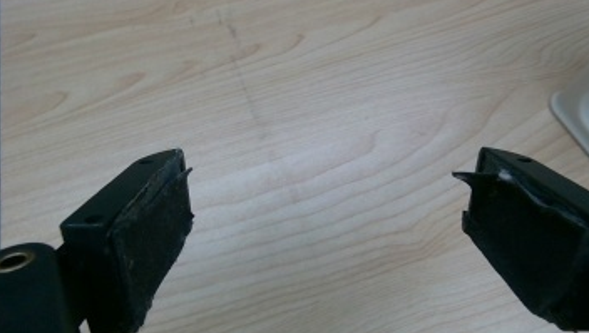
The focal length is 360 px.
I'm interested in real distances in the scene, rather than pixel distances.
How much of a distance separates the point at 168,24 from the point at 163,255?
0.238 metres

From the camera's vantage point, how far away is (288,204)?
210 mm

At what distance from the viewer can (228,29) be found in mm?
276

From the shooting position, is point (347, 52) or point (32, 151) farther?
point (347, 52)

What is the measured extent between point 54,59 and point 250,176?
6.64 inches

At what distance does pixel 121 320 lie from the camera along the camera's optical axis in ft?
0.238

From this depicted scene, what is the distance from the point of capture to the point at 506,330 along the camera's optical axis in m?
0.178

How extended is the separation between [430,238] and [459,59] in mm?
143

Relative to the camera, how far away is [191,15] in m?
0.283

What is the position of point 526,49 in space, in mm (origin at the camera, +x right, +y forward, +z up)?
(177, 272, 89)

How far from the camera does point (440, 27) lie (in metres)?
0.281

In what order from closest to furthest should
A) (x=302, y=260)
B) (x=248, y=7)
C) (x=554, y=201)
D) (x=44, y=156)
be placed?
(x=554, y=201) → (x=302, y=260) → (x=44, y=156) → (x=248, y=7)

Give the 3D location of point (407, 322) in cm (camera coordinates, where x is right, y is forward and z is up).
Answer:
(5.7, 18.0, -7.9)

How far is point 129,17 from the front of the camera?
0.281m

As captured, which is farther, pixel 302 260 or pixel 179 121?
pixel 179 121

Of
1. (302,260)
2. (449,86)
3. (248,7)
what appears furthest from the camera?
(248,7)

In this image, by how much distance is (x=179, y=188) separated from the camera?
0.324 ft

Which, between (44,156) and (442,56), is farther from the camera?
(442,56)

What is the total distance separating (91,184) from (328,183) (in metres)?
0.139

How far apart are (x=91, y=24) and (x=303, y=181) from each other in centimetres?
20.4

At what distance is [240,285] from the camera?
0.188m

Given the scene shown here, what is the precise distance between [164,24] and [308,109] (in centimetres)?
13.2

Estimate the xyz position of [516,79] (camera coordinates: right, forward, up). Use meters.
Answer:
(0.160, 0.257, 0.063)
